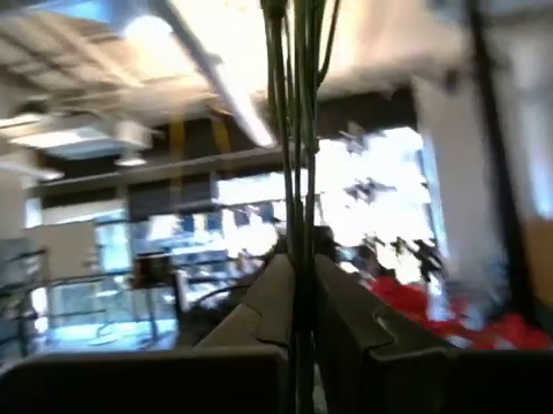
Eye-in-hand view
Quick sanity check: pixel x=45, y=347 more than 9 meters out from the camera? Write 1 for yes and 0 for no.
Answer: 0
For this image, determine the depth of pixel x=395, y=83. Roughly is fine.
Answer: 4.2 meters
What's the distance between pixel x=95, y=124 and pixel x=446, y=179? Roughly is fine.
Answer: 3.7 meters
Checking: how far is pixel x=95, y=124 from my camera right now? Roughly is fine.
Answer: 4.0 meters
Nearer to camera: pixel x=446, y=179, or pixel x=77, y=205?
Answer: pixel x=446, y=179
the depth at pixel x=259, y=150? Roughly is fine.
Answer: 4.3 meters
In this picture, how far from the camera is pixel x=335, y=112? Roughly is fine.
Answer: 4.2 meters
